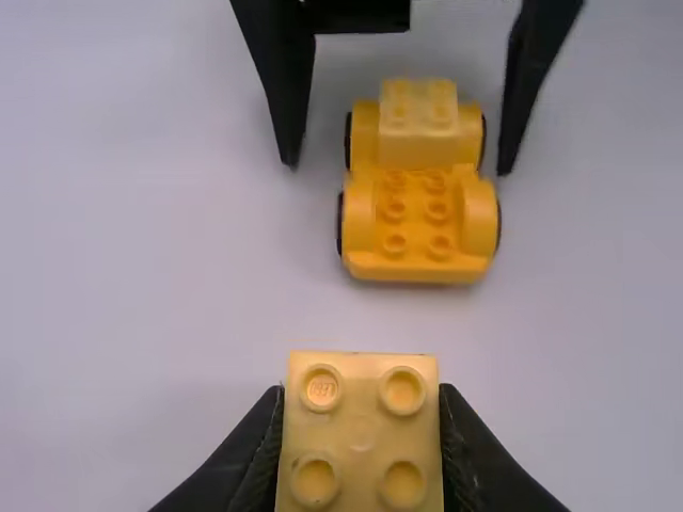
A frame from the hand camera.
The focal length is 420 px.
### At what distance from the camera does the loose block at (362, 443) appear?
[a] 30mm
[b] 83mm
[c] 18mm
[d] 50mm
[b]

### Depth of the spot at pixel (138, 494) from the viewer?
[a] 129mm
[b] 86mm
[a]

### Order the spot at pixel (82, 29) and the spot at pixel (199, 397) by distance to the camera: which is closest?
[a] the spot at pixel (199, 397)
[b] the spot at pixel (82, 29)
[a]

